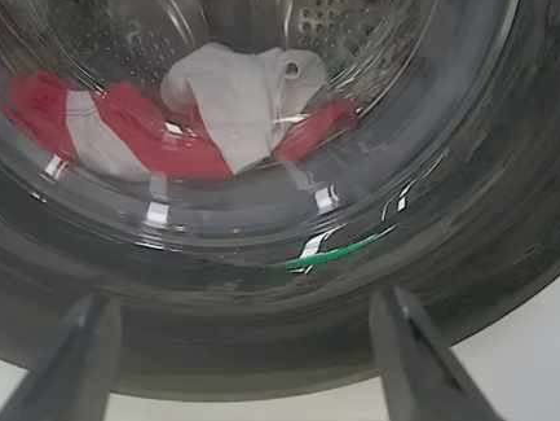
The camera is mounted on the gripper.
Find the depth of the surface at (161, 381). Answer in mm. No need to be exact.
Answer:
369 mm
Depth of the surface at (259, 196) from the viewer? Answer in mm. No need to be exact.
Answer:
391 mm
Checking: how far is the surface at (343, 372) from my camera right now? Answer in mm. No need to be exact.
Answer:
374 mm
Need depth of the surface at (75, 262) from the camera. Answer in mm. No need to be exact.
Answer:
338 mm
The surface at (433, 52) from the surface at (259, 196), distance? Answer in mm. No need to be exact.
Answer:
133 mm
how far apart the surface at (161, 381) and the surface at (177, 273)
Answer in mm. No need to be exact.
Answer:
69 mm
